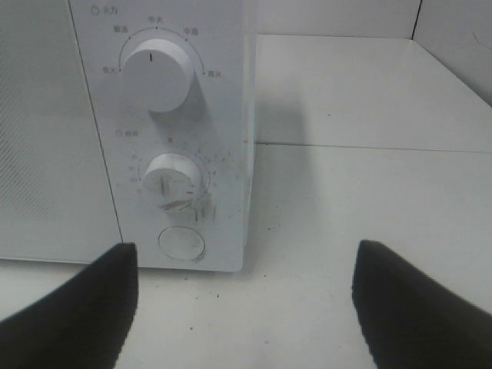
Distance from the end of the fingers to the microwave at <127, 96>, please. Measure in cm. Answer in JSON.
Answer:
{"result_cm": 15.2}
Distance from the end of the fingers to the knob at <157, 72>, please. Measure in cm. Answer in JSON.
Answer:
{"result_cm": 12.8}
